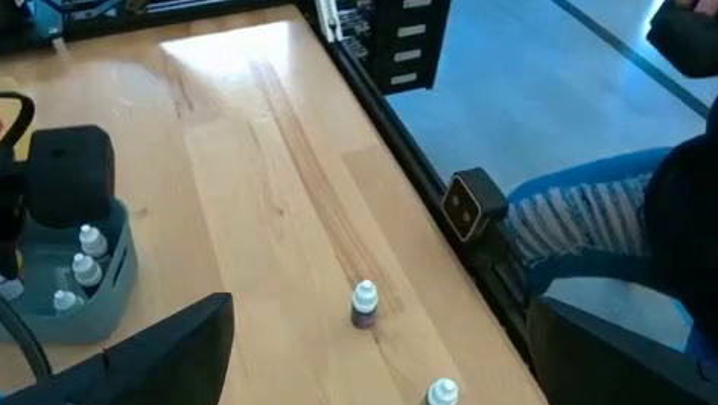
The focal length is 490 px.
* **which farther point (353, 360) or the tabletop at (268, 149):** tabletop at (268, 149)
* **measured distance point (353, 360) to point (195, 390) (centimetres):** 27.9
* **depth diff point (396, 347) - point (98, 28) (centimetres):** -24.2
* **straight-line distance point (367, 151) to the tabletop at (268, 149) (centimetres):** 9.8
